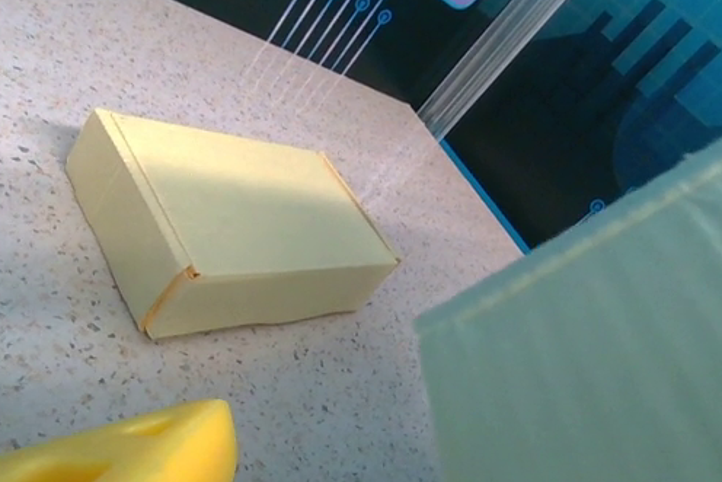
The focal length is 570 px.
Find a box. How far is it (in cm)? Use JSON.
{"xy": [224, 232], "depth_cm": 25.8}
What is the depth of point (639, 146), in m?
0.645
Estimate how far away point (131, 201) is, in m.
0.244
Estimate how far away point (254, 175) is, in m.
0.308
